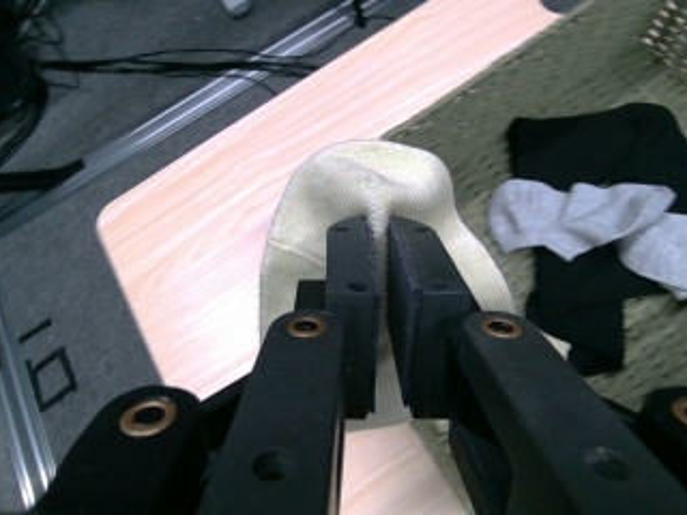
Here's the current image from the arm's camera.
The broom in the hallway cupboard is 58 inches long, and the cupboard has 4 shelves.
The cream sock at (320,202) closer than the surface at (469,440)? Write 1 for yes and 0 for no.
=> 0
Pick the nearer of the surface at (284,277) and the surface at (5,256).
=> The surface at (284,277).
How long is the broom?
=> The broom is 58 inches long.
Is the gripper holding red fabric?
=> No, the fabric in the gripper is cream.
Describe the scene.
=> A black gripper is pinching a piece of cream fabric above a light wooden surface. To the right, grey and black fabric items lie on a greenish woven material. Dark flooring with cables and metal strips is visible on the left.
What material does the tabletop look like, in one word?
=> Wood
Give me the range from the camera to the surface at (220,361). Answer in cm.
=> 43.9 centimeters from the camera.
